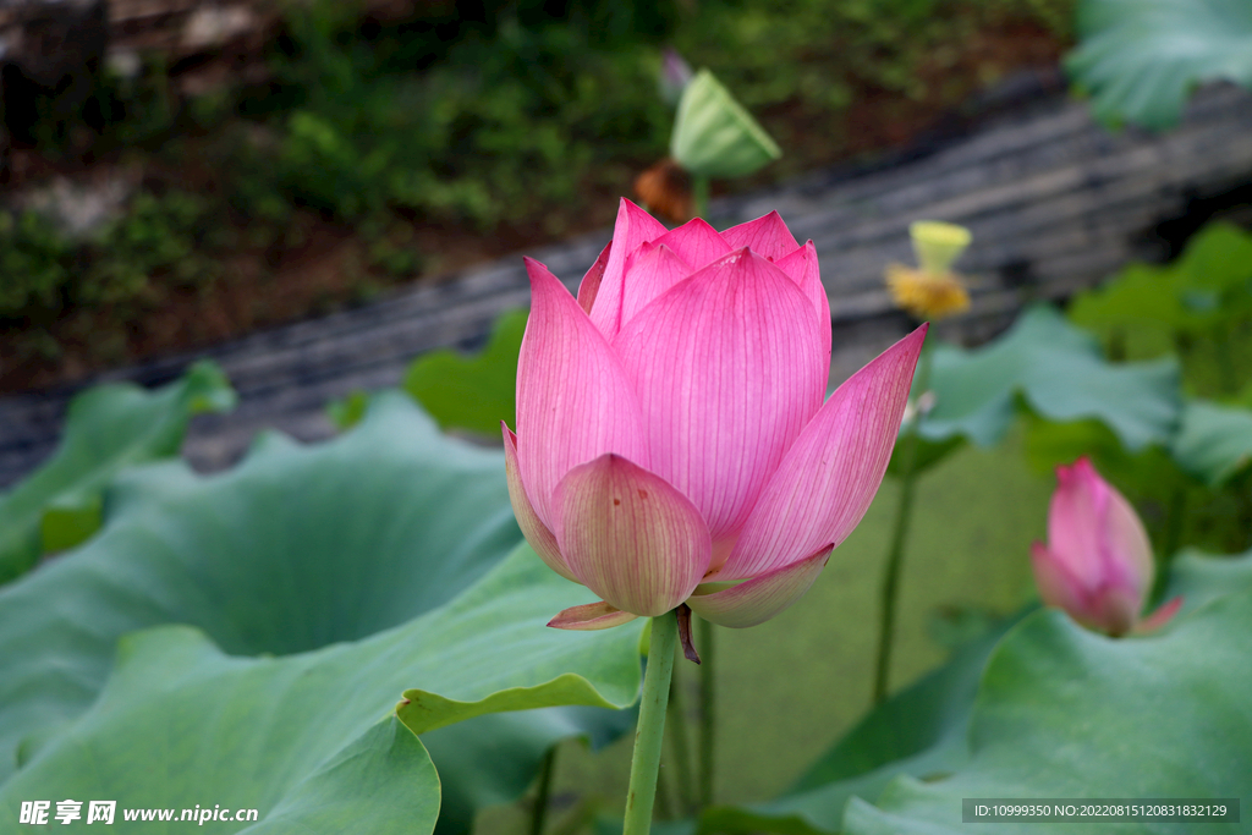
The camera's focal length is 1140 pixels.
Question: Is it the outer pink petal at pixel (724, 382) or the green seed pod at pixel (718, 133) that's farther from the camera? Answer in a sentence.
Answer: When the outer pink petal at pixel (724, 382) and the green seed pod at pixel (718, 133) are compared by camera distance, the farther is the green seed pod.

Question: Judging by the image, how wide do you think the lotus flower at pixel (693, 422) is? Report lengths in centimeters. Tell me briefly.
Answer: The lotus flower at pixel (693, 422) measures 12.1 centimetres across.

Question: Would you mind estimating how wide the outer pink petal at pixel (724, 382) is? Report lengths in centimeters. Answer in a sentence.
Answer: The outer pink petal at pixel (724, 382) is roughly 6.1 centimetres across.

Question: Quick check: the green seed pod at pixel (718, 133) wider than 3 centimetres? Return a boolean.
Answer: true

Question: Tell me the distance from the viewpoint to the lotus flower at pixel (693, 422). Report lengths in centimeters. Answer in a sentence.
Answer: The range from the camera to the lotus flower at pixel (693, 422) is 35.5 centimetres.

